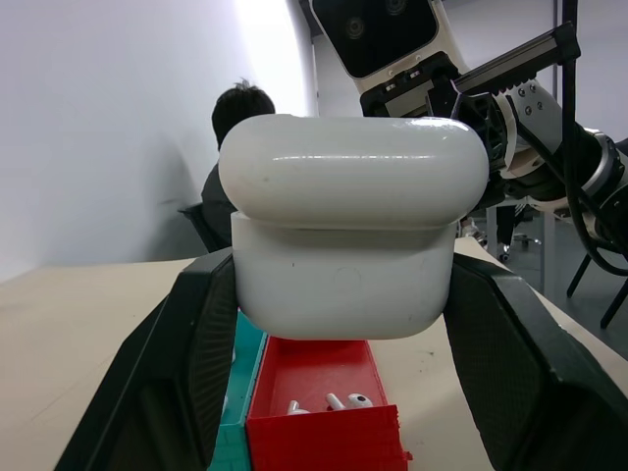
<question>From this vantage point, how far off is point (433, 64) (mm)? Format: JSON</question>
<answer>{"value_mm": 154}</answer>
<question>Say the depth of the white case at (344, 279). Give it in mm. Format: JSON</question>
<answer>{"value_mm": 84}</answer>
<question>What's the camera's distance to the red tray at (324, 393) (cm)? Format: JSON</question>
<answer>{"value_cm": 26.4}</answer>
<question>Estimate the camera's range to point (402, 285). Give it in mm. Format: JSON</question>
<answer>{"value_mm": 83}</answer>
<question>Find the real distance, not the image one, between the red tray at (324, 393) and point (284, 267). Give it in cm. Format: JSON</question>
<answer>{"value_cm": 20.7}</answer>
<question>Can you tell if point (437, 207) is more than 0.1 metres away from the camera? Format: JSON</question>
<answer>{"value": false}</answer>
